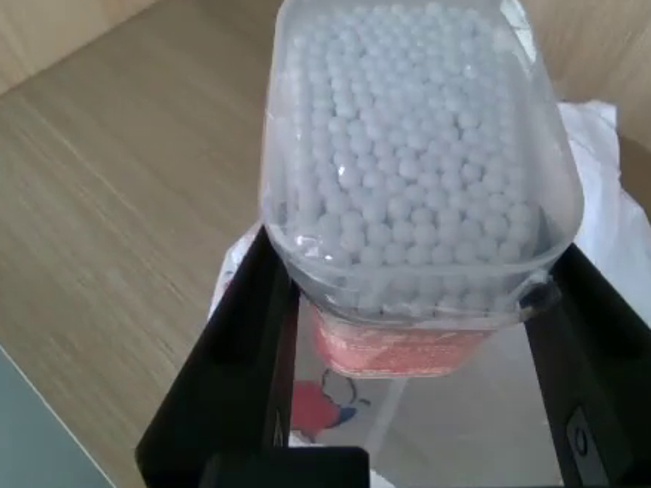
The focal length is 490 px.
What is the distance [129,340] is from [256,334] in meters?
0.30

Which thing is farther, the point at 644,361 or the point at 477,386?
the point at 477,386

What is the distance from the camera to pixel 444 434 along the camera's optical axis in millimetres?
319

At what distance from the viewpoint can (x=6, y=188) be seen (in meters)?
0.42

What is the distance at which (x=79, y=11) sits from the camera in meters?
0.46

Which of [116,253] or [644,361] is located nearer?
[644,361]

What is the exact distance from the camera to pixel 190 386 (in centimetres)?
7.7

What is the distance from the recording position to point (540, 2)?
39.1cm

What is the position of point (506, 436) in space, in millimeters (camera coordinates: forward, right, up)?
(311, 120, -128)

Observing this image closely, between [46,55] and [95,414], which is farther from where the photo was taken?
[46,55]

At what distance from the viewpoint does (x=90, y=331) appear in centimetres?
36.2

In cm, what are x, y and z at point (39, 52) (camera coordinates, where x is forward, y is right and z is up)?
(46.2, -26.4, 17.8)

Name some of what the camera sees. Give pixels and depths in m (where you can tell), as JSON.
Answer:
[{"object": "bag", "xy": [631, 256], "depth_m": 0.277}, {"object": "tub", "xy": [407, 138]}]

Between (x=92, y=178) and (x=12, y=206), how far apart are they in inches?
2.54

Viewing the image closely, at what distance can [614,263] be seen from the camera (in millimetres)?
278

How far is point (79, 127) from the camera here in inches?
17.51

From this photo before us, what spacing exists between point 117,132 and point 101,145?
0.061 ft

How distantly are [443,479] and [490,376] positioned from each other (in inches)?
2.99
